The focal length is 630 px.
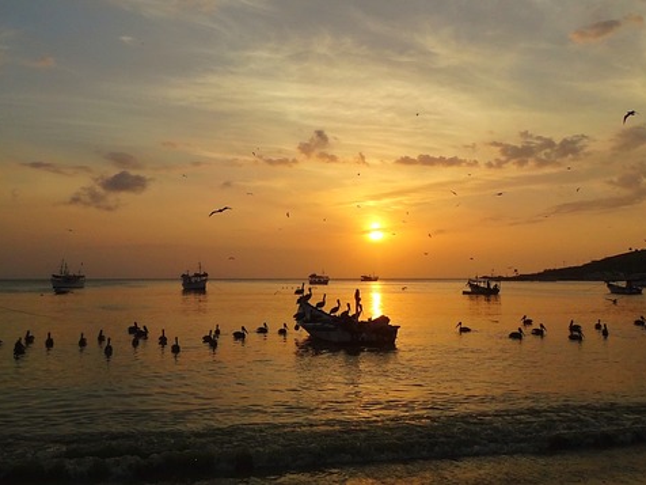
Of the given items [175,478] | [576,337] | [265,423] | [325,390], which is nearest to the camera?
[175,478]

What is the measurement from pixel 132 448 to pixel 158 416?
14.6 ft

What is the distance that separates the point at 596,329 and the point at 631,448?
118ft

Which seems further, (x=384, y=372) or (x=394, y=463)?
(x=384, y=372)

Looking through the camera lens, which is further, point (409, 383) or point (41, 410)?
point (409, 383)

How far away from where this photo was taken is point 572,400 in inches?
869

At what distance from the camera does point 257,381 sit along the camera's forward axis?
2705 centimetres

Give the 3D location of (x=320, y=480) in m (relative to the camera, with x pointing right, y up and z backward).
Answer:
(-0.04, -5.29, -14.02)

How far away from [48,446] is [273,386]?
1059cm

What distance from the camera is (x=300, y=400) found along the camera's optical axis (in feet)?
74.6

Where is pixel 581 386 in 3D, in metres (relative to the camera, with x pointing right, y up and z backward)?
(10.34, -5.76, -24.91)

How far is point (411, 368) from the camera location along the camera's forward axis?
30.5m

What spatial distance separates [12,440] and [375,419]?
10169 millimetres

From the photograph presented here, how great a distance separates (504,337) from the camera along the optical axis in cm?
4638

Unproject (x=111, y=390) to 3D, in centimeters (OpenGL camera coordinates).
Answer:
(-831, -584, -2502)

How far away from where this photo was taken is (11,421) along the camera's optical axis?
19631mm

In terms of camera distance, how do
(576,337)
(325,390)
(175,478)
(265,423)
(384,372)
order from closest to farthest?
(175,478), (265,423), (325,390), (384,372), (576,337)

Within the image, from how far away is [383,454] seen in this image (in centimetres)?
1568

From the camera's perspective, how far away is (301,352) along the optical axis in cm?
3764

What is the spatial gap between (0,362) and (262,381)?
1518 cm

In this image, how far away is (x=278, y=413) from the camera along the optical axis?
67.1 ft

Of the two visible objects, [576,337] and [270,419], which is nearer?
[270,419]

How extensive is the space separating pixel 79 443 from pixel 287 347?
2397 centimetres
